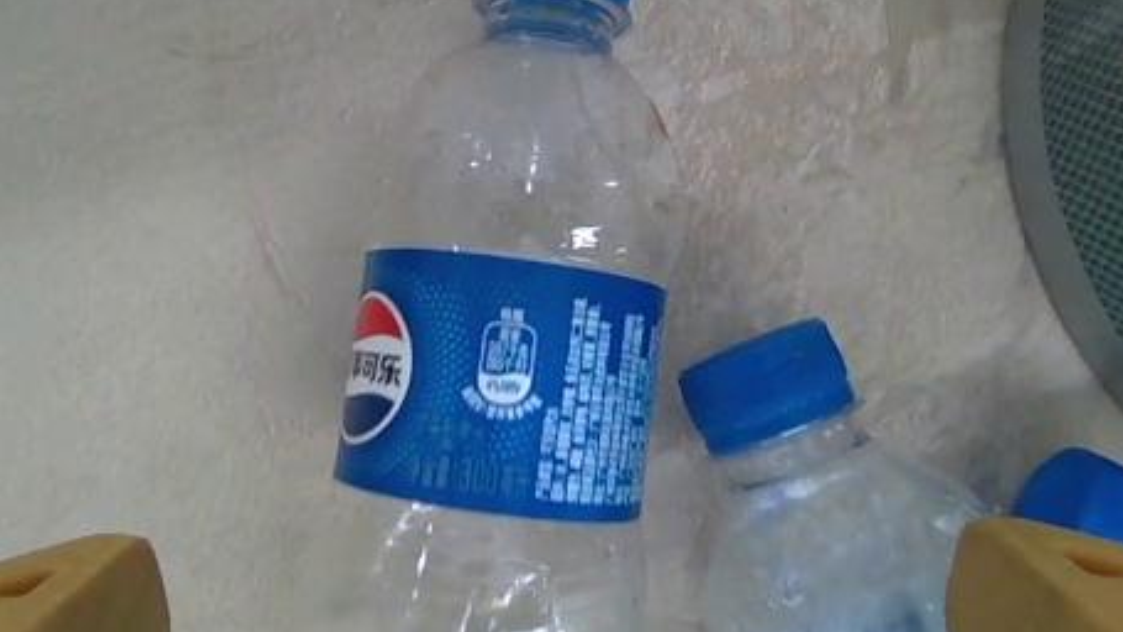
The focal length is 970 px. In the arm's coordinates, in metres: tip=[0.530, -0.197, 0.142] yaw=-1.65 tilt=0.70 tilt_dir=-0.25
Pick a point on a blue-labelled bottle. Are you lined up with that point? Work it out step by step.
Blue-labelled bottle: pixel (487, 606)
Going straight down, the gripper lands at: (494, 518)
Error right in the picture: about -0.001 m
Error up in the picture: about -0.014 m
Picture right, in the arm's axes = (cos(yaw), sin(yaw)) = (cos(-1.65), sin(-1.65)) = (-0.079, -0.997)
Picture up, in the arm's axes = (-sin(yaw), cos(yaw)) = (0.997, -0.079)
Move = error right * picture right + error up * picture up = -0.001 * (-0.079, -0.997) + (-0.014) * (0.997, -0.079) = (-0.014, 0.002) m
Goal = tip + move = (0.530, -0.197) + (-0.014, 0.002) = (0.516, -0.195) m
Length of the move = sqrt((-0.014)^2 + 0.002^2) = 0.014 m
Lined up (within 0.02 m)? 0.014 < 0.02, so yes
